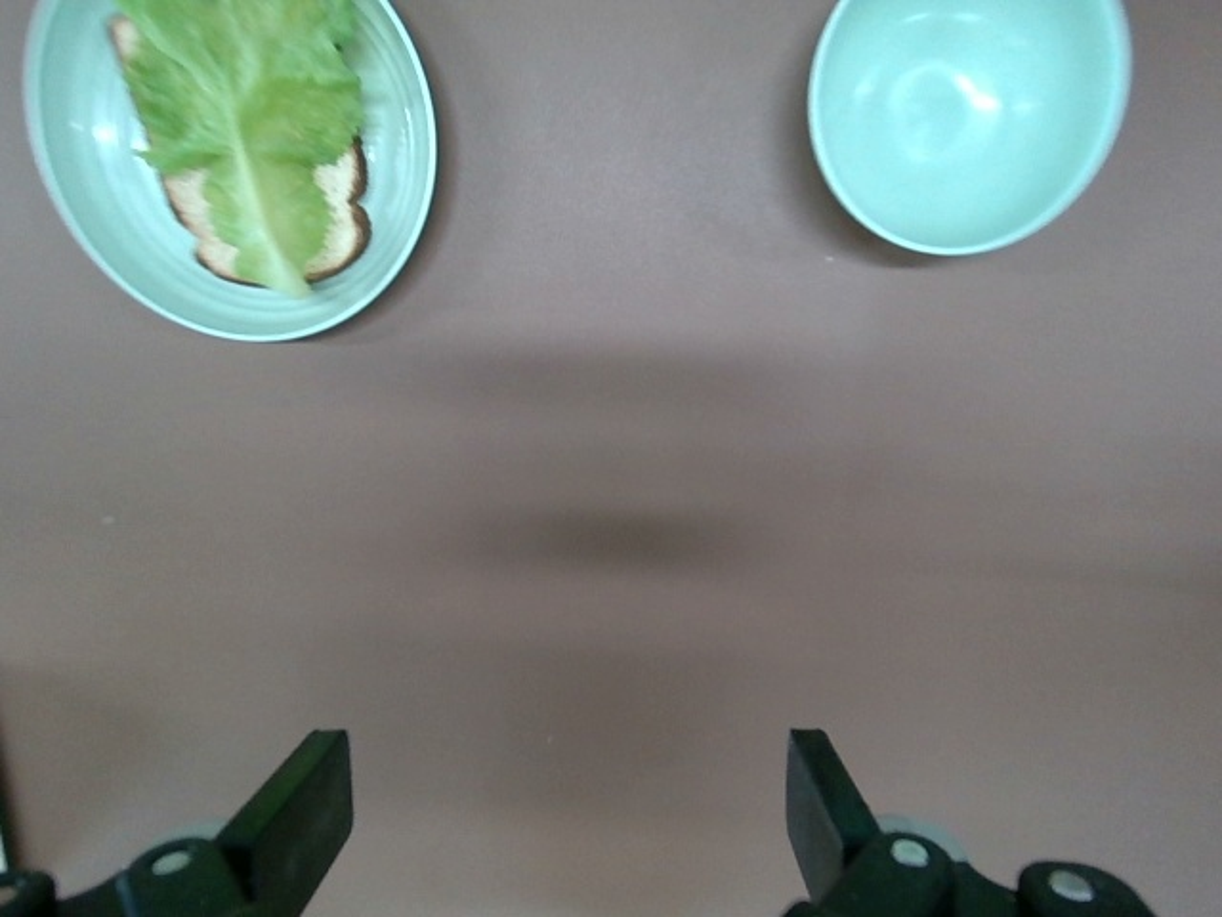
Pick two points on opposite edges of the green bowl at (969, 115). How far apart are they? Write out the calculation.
Physical size ≈ 13.3 cm
Edge pixels: (810, 127), (1119, 127)
Size in pixels = 1119 − 810 = 309 px
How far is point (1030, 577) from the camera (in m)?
0.43
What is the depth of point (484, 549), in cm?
43.9
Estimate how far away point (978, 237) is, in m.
0.34
